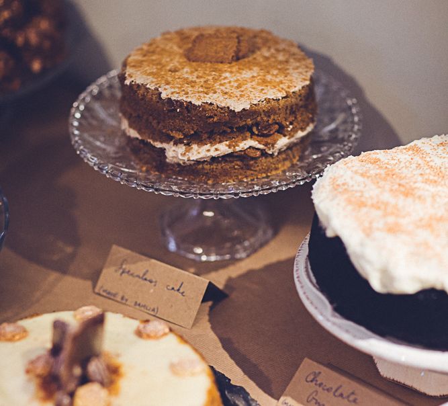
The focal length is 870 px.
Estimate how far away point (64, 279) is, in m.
0.906
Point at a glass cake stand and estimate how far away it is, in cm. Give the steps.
Location: (210, 201)
Edges: (79, 155), (349, 153)
Span in the image = sqrt((349 - 79)^2 + (155 - 153)^2) = 270 px
Real span ≈ 29.5 cm
Depth = focal length * real span / span in the image = 870 * 29.5 / 270 = 95.1 cm
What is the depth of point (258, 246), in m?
0.947
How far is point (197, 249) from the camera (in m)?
0.944
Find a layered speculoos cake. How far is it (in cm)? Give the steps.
Location: (217, 103)
Edges: (120, 103), (315, 102)
Span in the image = sqrt((315 - 120)^2 + (103 - 102)^2) = 195 px
Real span ≈ 19.0 cm
Depth = focal length * real span / span in the image = 870 * 19.0 / 195 = 84.8 cm
